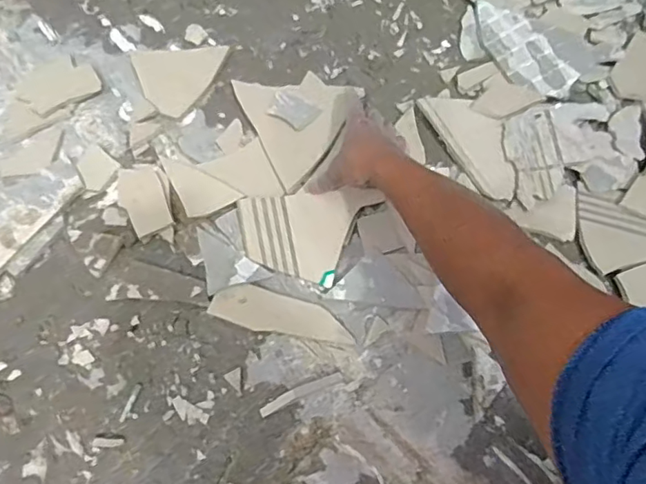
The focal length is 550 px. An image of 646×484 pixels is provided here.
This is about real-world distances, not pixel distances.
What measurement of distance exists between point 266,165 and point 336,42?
0.233 meters

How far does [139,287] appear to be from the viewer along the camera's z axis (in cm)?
68.6

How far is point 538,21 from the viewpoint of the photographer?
805 millimetres

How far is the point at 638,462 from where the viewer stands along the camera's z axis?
0.765 feet

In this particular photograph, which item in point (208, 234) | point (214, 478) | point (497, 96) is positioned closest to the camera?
point (214, 478)

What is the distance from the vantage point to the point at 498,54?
78.5 cm

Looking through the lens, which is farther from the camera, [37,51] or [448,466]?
[37,51]

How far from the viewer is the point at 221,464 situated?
24.62 inches

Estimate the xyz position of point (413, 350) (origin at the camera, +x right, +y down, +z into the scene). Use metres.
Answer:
(0.109, 0.131, 0.665)

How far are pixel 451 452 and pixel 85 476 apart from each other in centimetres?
41.4

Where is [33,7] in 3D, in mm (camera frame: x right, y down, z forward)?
(-437, -354, 832)

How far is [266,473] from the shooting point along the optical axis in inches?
24.48

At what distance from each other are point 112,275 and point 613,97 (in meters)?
0.714

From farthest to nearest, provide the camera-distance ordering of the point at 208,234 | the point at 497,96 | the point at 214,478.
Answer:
the point at 497,96, the point at 208,234, the point at 214,478

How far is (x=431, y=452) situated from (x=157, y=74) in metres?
0.612

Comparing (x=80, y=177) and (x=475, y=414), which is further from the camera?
(x=80, y=177)

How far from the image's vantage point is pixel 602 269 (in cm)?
69.2

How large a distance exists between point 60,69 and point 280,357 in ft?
1.688

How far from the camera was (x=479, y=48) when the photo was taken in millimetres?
800

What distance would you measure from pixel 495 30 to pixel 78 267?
65.6cm

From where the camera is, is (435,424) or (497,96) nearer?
(435,424)

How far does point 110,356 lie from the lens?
0.665m

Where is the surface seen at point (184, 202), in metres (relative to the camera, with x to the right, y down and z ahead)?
(-0.180, -0.052, 0.716)
